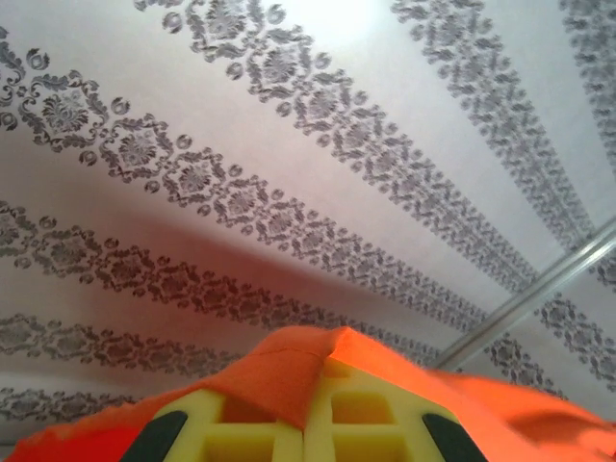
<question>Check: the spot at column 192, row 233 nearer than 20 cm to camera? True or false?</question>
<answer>false</answer>
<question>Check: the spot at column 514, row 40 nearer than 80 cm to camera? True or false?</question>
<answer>true</answer>
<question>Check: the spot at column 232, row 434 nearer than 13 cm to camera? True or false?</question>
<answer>true</answer>
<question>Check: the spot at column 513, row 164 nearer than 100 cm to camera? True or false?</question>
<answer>true</answer>
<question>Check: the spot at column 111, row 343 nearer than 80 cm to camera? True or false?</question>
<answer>true</answer>
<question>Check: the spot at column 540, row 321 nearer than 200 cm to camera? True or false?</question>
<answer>true</answer>
